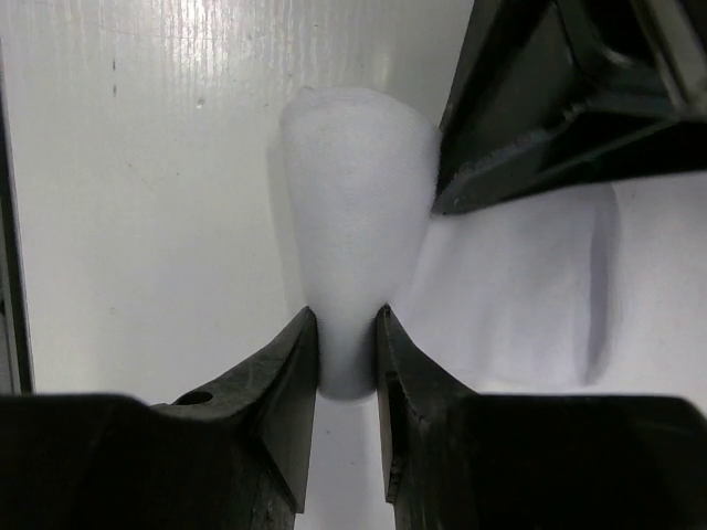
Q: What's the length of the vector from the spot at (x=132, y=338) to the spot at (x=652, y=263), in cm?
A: 21.2 cm
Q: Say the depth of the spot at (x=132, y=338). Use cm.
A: 16.1 cm
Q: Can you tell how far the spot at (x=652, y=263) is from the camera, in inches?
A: 7.2 in
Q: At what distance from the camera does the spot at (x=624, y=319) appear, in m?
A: 0.186 m
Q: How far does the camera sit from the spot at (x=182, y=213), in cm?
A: 15.3 cm
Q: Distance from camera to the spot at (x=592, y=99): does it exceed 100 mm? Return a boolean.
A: false
